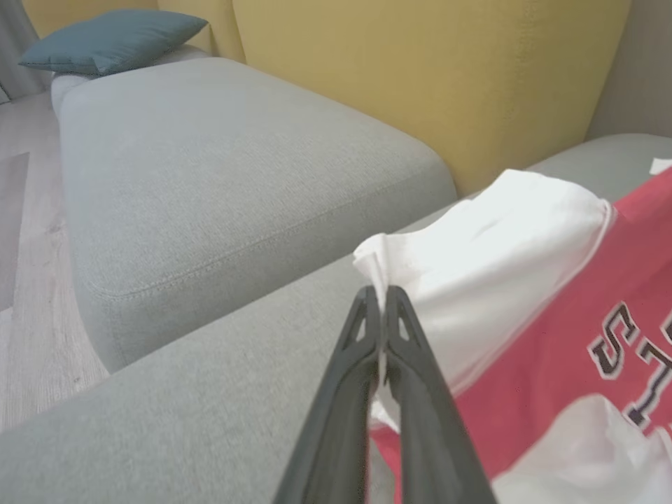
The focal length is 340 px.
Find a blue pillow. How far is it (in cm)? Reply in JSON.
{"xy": [115, 38], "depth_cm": 106.5}
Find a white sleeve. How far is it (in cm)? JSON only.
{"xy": [492, 246], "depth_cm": 15.0}
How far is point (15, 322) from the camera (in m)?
0.755
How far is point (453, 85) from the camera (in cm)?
55.1
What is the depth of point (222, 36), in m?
1.260
